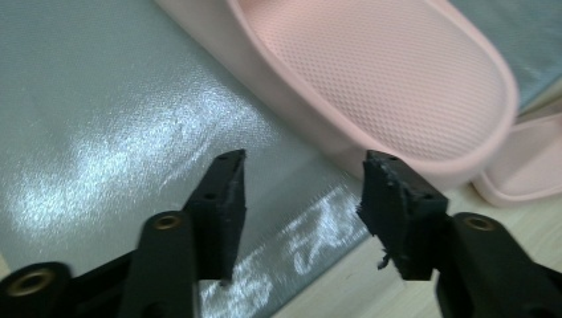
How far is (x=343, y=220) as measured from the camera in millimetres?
304

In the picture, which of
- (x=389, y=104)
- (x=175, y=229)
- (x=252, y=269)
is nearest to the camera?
(x=175, y=229)

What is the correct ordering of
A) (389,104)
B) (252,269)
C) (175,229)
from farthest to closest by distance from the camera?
(252,269), (389,104), (175,229)

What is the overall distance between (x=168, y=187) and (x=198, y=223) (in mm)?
220

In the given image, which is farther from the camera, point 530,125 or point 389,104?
point 530,125

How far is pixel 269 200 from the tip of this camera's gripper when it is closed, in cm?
18.4

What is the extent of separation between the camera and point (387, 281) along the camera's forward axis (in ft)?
1.000

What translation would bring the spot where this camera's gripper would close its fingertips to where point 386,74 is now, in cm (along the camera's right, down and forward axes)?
(7.6, -7.6, 12.0)

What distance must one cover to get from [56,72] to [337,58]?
0.285 metres

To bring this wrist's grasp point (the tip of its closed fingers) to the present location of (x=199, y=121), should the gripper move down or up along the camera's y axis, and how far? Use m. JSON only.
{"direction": "up", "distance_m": 0.046}

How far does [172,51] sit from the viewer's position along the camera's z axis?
307 mm

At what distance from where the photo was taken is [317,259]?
0.298m

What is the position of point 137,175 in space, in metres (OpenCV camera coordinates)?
(-0.141, 0.016, 0.280)

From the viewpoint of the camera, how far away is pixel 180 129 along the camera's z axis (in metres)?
0.291

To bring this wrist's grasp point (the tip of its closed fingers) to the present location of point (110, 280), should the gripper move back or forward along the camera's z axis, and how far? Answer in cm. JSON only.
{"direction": "back", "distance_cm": 4.5}

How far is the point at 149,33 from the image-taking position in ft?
1.014

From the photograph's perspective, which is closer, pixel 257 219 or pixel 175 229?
pixel 175 229

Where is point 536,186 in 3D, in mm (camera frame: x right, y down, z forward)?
(274, 29, 307)

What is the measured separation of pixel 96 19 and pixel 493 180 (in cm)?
46.1

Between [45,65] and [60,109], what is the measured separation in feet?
0.168

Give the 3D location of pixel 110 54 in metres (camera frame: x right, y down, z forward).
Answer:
(-0.180, -0.110, 0.302)

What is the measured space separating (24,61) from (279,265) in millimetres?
334

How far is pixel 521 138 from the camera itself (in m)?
0.317

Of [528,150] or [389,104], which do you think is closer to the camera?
[389,104]

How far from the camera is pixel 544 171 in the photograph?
0.310 meters

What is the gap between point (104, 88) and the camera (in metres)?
0.295

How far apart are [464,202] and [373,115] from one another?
0.194m
